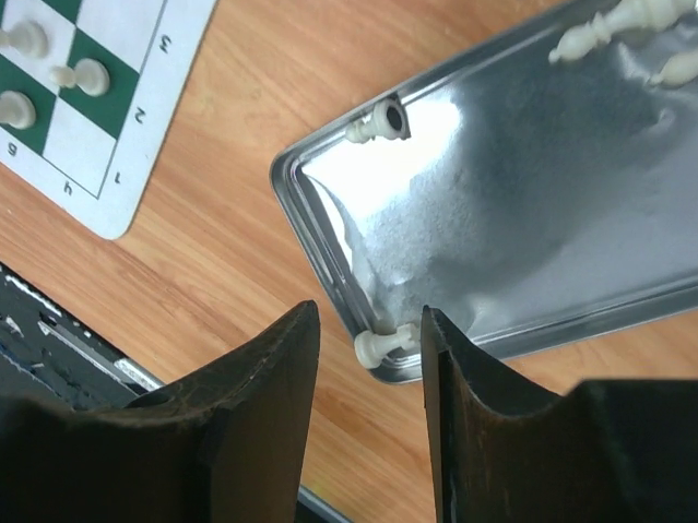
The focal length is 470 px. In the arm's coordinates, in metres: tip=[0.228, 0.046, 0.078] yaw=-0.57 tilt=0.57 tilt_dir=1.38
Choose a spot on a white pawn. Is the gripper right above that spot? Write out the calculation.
White pawn: pixel (86, 75)
Where the gripper would land: (407, 250)
Offset right in the image ≈ -0.151 m
Offset up in the image ≈ 0.076 m
Image right, in the arm's axes = (cos(yaw), sin(yaw)) = (cos(-0.57), sin(-0.57)) = (0.842, -0.540)
Image up, in the arm's axes = (-sin(yaw), cos(yaw)) = (0.540, 0.842)
Move = offset right × image right + offset up × image up = -0.151 × (0.842, -0.540) + 0.076 × (0.540, 0.842) = (-0.086, 0.146) m
New position = tip + move = (0.228, 0.046) + (-0.086, 0.146) = (0.142, 0.192) m
Distance to move = √((-0.086)² + 0.146²) = 0.169 m
Lined up (within 0.02 m)? 0.169 ≥ 0.02, so no
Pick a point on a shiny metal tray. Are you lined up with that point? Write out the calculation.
Shiny metal tray: pixel (592, 201)
Where the gripper would land: (407, 250)
Offset right in the image ≈ 0.074 m
Offset up in the image ≈ 0.026 m
Image right, in the arm's axes = (cos(yaw), sin(yaw)) = (cos(-0.57), sin(-0.57)) = (0.842, -0.540)
Image up, in the arm's axes = (-sin(yaw), cos(yaw)) = (0.540, 0.842)
Move = offset right × image right + offset up × image up = 0.074 × (0.842, -0.540) + 0.026 × (0.540, 0.842) = (0.076, -0.018) m
New position = tip + move = (0.228, 0.046) + (0.076, -0.018) = (0.304, 0.028) m
Distance to move = √(0.076² + (-0.018)²) = 0.078 m
Lined up (within 0.02 m)? 0.078 ≥ 0.02, so no
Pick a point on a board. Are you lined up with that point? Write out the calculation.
Board: pixel (86, 151)
Where the gripper would land: (407, 250)
Offset right in the image ≈ -0.167 m
Offset up in the image ≈ 0.040 m
Image right, in the arm's axes = (cos(yaw), sin(yaw)) = (cos(-0.57), sin(-0.57)) = (0.842, -0.540)
Image up, in the arm's axes = (-sin(yaw), cos(yaw)) = (0.540, 0.842)
Move = offset right × image right + offset up × image up = -0.167 × (0.842, -0.540) + 0.040 × (0.540, 0.842) = (-0.119, 0.124) m
New position = tip + move = (0.228, 0.046) + (-0.119, 0.124) = (0.109, 0.170) m
Distance to move = √((-0.119)² + 0.124²) = 0.172 m
Lined up (within 0.02 m)? 0.172 ≥ 0.02, so no
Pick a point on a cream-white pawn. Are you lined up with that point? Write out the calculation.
Cream-white pawn: pixel (7, 108)
Where the gripper would land: (407, 250)
Offset right in the image ≈ -0.196 m
Offset up in the image ≈ 0.062 m
Image right, in the arm's axes = (cos(yaw), sin(yaw)) = (cos(-0.57), sin(-0.57)) = (0.842, -0.540)
Image up, in the arm's axes = (-sin(yaw), cos(yaw)) = (0.540, 0.842)
Move = offset right × image right + offset up × image up = -0.196 × (0.842, -0.540) + 0.062 × (0.540, 0.842) = (-0.132, 0.158) m
New position = tip + move = (0.228, 0.046) + (-0.132, 0.158) = (0.096, 0.204) m
Distance to move = √((-0.132)² + 0.158²) = 0.206 m
Lined up (within 0.02 m)? 0.206 ≥ 0.02, so no
